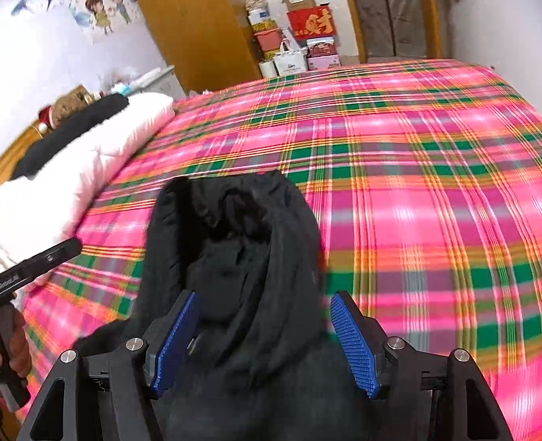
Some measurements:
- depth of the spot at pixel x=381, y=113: 49.5 cm
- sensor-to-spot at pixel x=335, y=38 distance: 182.2 cm
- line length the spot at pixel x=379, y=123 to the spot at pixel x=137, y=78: 162.8 cm
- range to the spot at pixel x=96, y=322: 34.7 cm
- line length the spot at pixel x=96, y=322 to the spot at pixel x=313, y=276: 41.6 cm
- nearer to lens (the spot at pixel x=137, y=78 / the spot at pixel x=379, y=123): the spot at pixel x=379, y=123
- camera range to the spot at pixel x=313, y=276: 22.4 cm
